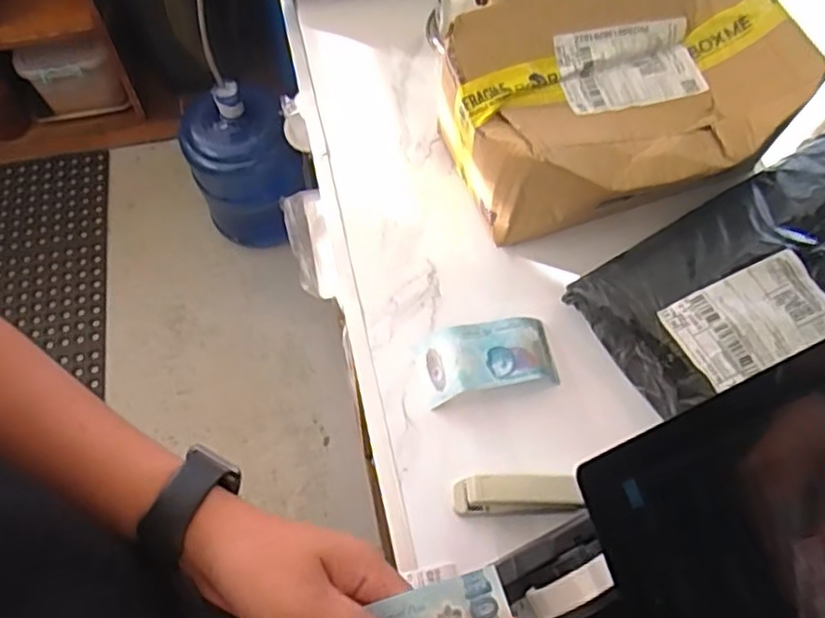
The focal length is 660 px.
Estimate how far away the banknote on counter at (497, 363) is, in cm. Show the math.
Edges: (421, 374), (548, 346)
Actual size ≈ 12.8 cm
Size in the image = sqrt((548 - 421)^2 + (374 - 346)^2) = 130 px
Distance from the camera = focal length * actual size / size in the image = 660 * 12.8 / 130 = 65.0 cm
